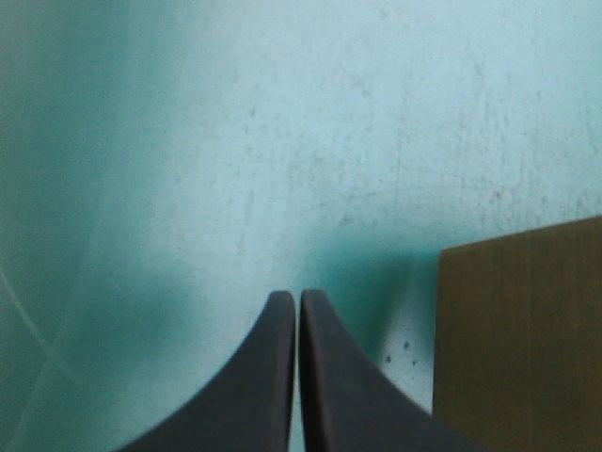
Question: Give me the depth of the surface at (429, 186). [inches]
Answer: Around 11.4 in.

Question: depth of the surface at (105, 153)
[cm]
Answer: I'd estimate 22.7 cm.

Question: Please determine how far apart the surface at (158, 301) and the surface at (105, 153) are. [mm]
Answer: 77 mm

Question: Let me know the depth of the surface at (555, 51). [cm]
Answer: Roughly 34.6 cm from the viewpoint.

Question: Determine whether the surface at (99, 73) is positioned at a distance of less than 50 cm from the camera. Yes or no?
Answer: Yes

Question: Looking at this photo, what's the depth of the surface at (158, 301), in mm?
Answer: I'd estimate 225 mm.

